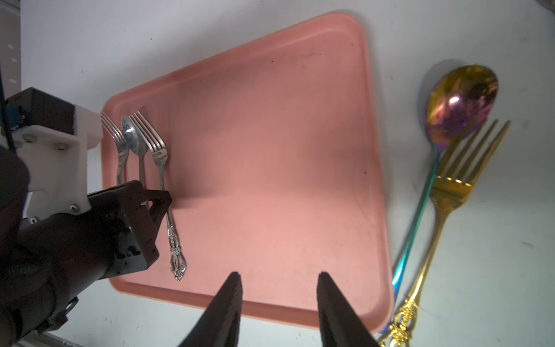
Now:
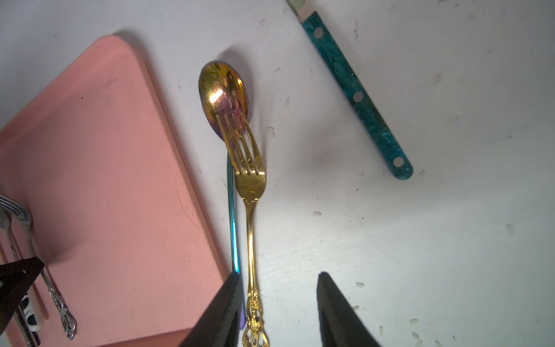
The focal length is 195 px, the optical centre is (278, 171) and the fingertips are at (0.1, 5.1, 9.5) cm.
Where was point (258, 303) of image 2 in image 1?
[413, 315]
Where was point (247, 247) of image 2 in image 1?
[423, 255]
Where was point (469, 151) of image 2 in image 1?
out of view
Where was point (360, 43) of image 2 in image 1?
out of view
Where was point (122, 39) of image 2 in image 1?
[355, 20]
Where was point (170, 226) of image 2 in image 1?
[331, 205]
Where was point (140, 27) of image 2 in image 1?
[364, 12]
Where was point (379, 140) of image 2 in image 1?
out of view
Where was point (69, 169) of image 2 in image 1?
[232, 121]
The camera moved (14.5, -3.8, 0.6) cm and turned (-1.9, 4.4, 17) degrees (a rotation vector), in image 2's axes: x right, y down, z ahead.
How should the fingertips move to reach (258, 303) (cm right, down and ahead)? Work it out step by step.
In image 1: (413, 315)
Lens distortion: small
With the camera's turn undone = (413, 315) rotated by (1.9, -4.4, -17) degrees = (422, 258)
Disparity in x = 422 - 258 = 164 px
Pixels from centre = 422 - 278 = 144 px
Depth = (focal length · move right - pixels from centre · move ahead) / disparity = (195 · 14.5 - 144 · 0.6) / 164 = (2827.5 - 86.4) / 164 = 2741.1 / 164 = 16.7 cm
Right of the camera ≈ -1.7 cm
Down from the camera ≈ 10.5 cm
Offset = (right, down, depth) - fingertips = (-1.7, 10.5, 16.7) - (0.1, 5.1, 9.5) = (-1.8, 5.4, 7.2) cm
Between the fingers? no
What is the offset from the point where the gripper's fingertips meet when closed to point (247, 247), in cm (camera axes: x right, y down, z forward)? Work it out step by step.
In image 1: (423, 255)
Lens distortion: small
With the camera's turn undone = (423, 255) rotated by (1.9, -4.4, -17) degrees = (416, 202)
Disparity in x = 416 - 247 = 169 px
Pixels from centre = 416 - 278 = 138 px
Depth = (focal length · move right - pixels from centre · move ahead) / disparity = (195 · 14.5 - 138 · 0.6) / 169 = (2827.5 - 82.8) / 169 = 2744.7 / 169 = 16.2 cm
Right of the camera ≈ -2.6 cm
Down from the camera ≈ 5.9 cm
Offset = (right, down, depth) - fingertips = (-2.6, 5.9, 16.2) - (0.1, 5.1, 9.5) = (-2.7, 0.8, 6.7) cm
Between the fingers? no
